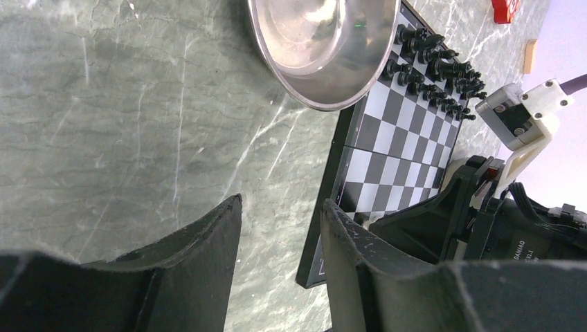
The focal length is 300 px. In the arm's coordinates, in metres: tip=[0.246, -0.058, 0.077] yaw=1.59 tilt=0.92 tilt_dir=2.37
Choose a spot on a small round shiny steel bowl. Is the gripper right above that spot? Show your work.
Small round shiny steel bowl: at (324, 38)
Where the gripper would land: (211, 171)
Offset right in the image ≈ 0.100 m
Offset up in the image ≈ 0.090 m
Image right, in the arm's axes = (cos(yaw), sin(yaw)) = (cos(1.59), sin(1.59)) = (-0.019, 1.000)
Image up, in the arm's axes = (-sin(yaw), cos(yaw)) = (-1.000, -0.019)
Move = offset right · image right + offset up · image up = 0.100 · (-0.019, 1.000) + 0.090 · (-1.000, -0.019) = (-0.092, 0.098) m
Target = tip + move = (0.246, -0.058) + (-0.092, 0.098) = (0.154, 0.040) m
Length of the move = √((-0.092)² + 0.098²) = 0.134 m
Lined up (within 0.02 m)? 0.134 ≥ 0.02, so no
